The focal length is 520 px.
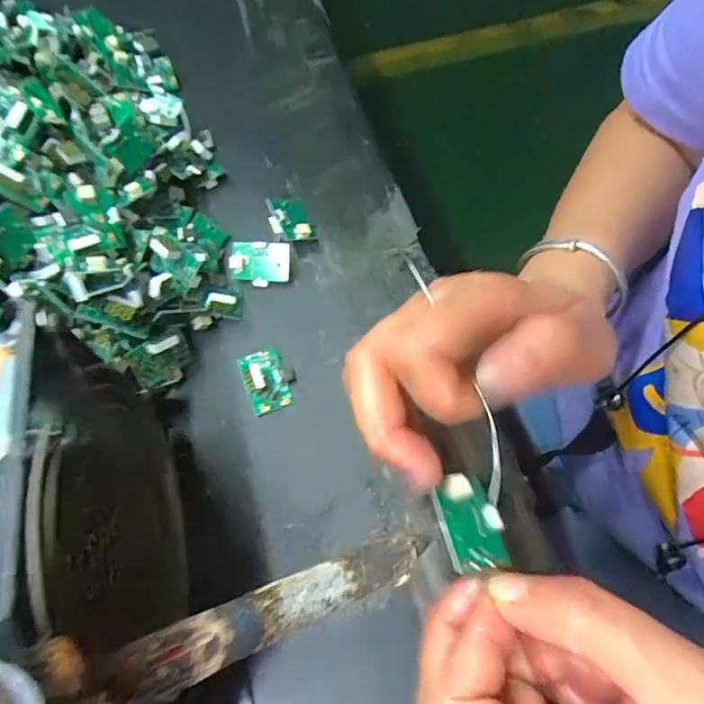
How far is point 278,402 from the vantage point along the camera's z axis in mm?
261

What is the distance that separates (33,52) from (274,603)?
35.2 centimetres

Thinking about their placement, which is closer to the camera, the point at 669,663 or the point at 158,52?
the point at 669,663

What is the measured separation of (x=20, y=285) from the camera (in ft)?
0.762

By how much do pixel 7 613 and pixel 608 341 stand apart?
183 millimetres

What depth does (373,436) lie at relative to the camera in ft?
0.568

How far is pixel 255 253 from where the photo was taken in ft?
0.947

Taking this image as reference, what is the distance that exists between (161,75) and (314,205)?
0.157 metres

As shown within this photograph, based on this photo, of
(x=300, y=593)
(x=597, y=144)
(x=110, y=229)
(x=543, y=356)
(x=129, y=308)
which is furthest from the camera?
(x=597, y=144)

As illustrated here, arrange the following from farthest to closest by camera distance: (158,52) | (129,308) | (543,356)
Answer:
(158,52), (129,308), (543,356)

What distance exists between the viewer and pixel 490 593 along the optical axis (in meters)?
0.162

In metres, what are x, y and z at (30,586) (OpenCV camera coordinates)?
(-0.071, 0.052, 0.116)

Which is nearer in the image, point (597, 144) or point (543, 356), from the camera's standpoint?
point (543, 356)

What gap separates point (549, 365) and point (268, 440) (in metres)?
0.144

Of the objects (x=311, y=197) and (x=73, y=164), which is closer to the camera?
(x=73, y=164)

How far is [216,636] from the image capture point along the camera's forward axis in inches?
4.42

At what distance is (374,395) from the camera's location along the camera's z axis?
0.575ft

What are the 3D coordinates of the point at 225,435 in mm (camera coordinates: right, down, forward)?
(-62, 41, 256)

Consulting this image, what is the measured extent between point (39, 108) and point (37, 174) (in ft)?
0.131

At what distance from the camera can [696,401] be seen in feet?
0.756

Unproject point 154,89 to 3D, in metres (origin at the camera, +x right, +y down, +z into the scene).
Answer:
(-0.134, -0.177, 0.353)

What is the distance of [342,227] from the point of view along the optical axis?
311 millimetres

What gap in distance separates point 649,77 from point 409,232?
0.153 meters
